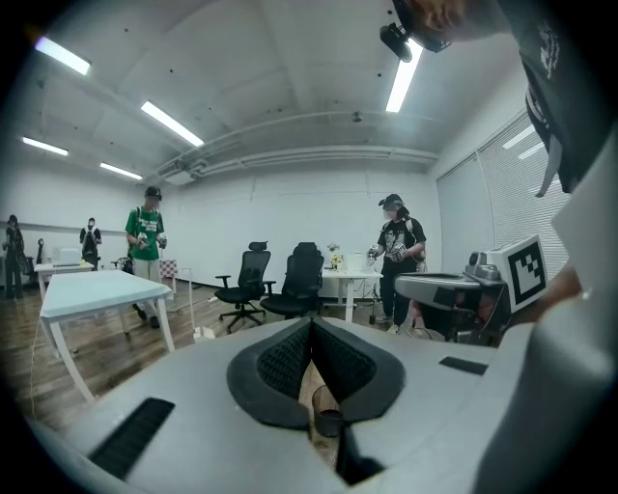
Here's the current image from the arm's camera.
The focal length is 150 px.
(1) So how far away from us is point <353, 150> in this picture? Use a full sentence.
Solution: From the lens, point <353, 150> is about 2.06 m away.
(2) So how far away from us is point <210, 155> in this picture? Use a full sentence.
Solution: From the lens, point <210, 155> is about 2.73 m away.
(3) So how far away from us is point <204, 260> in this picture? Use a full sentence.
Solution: From the lens, point <204, 260> is about 2.98 m away.
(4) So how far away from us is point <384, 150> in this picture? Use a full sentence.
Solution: From the lens, point <384, 150> is about 1.95 m away.
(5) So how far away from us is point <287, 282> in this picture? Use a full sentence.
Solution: From the lens, point <287, 282> is about 1.77 m away.
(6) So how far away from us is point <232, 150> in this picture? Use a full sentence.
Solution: From the lens, point <232, 150> is about 2.73 m away.
